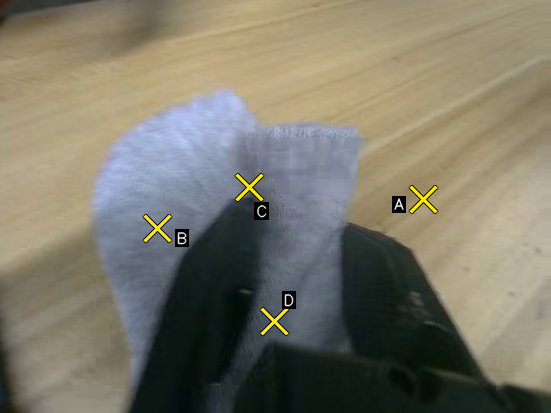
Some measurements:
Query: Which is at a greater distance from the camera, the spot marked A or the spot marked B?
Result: The spot marked A is farther.
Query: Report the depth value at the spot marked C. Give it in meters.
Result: I'd estimate 0.102 m.
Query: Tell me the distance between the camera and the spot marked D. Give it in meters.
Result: Its depth is about 0.086 m.
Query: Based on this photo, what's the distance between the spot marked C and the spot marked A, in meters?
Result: Straight line: 0.098 m.
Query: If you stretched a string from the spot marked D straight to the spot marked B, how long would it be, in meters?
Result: My estimate is 0.044 m.
